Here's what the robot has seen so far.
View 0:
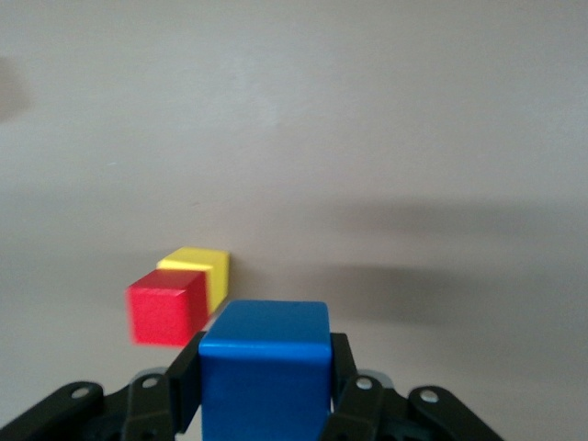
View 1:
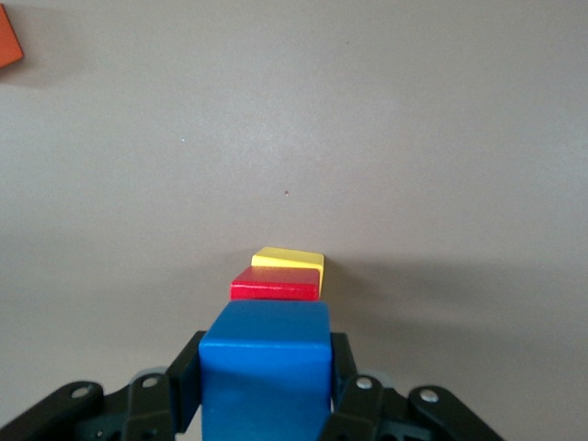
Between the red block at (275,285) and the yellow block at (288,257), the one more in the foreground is the red block.
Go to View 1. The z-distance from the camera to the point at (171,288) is 12 inches.
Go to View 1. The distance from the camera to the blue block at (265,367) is 5 inches.
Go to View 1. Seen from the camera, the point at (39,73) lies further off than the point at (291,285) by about 4 inches.
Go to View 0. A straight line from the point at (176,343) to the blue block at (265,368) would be 7 inches long.
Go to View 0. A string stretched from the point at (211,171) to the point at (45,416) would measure 11 inches.
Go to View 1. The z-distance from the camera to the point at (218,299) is 12 inches.
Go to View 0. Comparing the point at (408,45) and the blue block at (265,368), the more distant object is the point at (408,45).
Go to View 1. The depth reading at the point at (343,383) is 5 inches.
